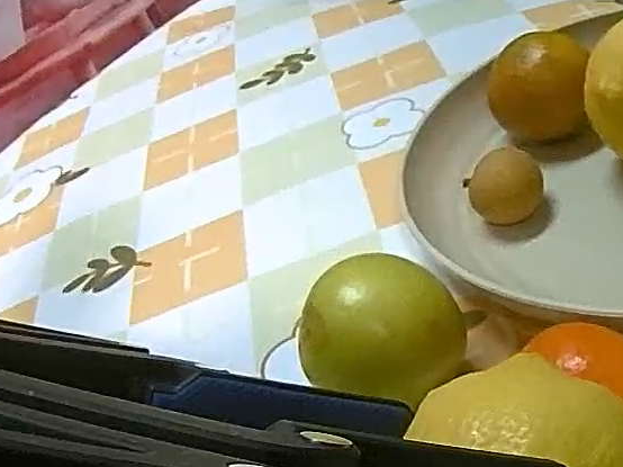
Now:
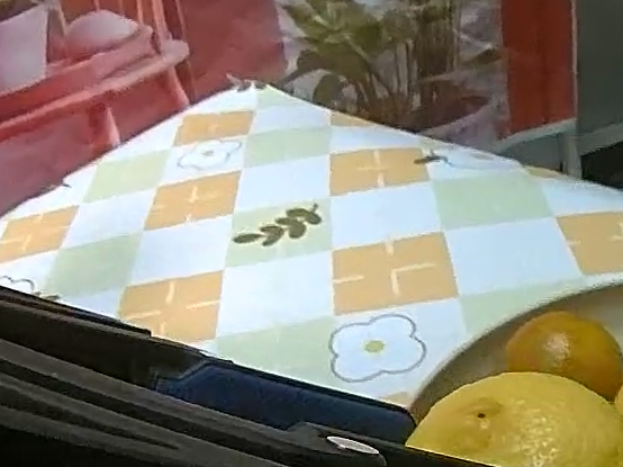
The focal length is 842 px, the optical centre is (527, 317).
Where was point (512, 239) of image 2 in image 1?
[485, 32]
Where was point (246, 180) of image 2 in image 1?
[241, 48]
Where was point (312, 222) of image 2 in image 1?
[307, 59]
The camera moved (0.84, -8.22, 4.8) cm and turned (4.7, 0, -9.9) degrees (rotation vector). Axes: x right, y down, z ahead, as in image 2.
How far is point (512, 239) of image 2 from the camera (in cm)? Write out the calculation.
In image 1: (485, 32)
Lens distortion: too large to triangulate
Depth ~ 39.9 cm
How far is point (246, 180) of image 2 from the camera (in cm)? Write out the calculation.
In image 1: (241, 48)
Lens distortion: too large to triangulate
Depth ~ 47.3 cm
